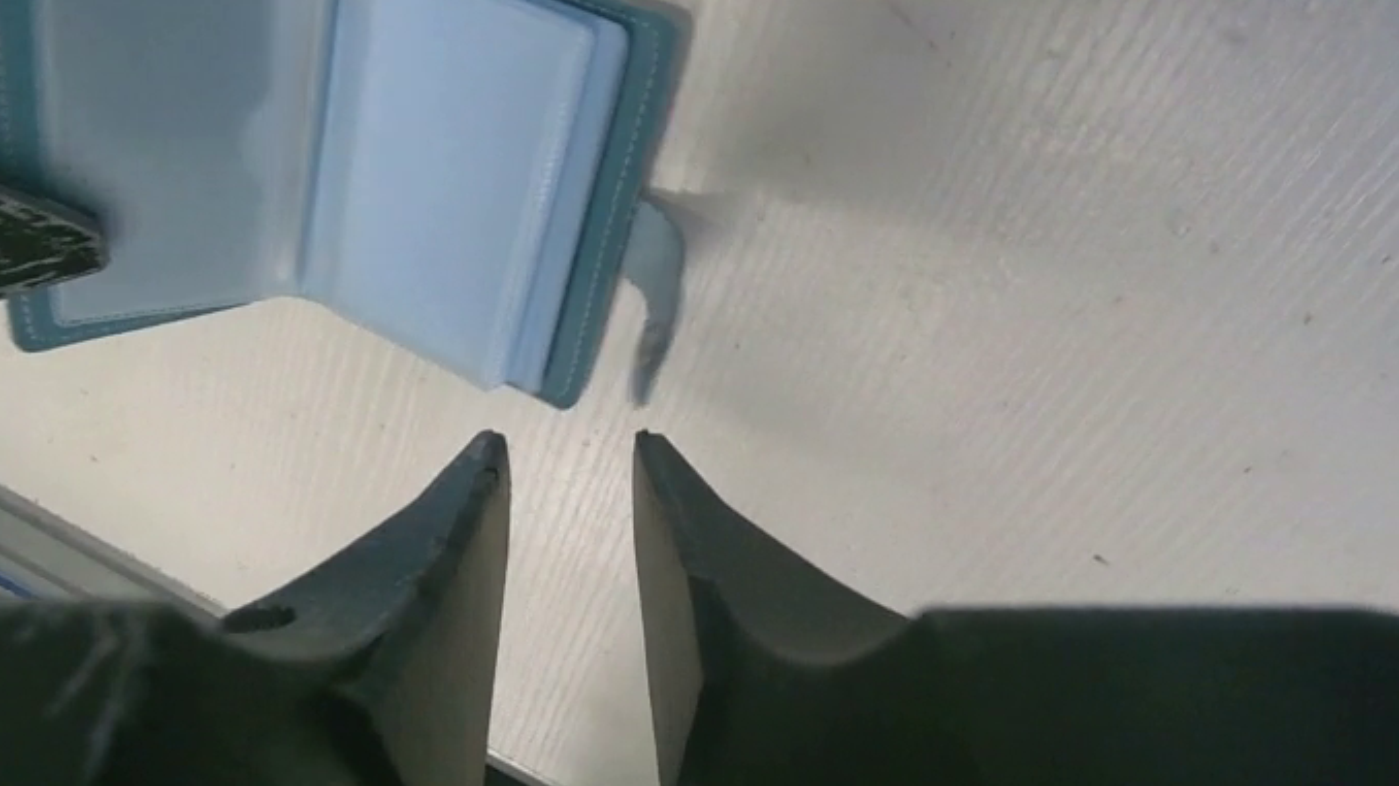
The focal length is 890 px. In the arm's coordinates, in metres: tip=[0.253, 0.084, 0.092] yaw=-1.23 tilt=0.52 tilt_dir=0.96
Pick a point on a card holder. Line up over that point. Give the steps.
Card holder: at (446, 151)
Where the gripper would land: (668, 279)
Offset right in the picture ~ -0.052 m
Offset up in the picture ~ 0.029 m
Picture right, in the arm's axes = (cos(yaw), sin(yaw)) = (cos(-1.23), sin(-1.23)) = (0.334, -0.942)
Picture up, in the arm's axes = (-sin(yaw), cos(yaw)) = (0.942, 0.334)
Move = offset right * picture right + offset up * picture up = -0.052 * (0.334, -0.942) + 0.029 * (0.942, 0.334) = (0.010, 0.059) m
New position = tip + move = (0.253, 0.084) + (0.010, 0.059) = (0.263, 0.143) m
Distance to move = sqrt(0.010**2 + 0.059**2) = 0.060 m
Lined up before the move (within 0.02 m)? 0.060 >= 0.02, so no
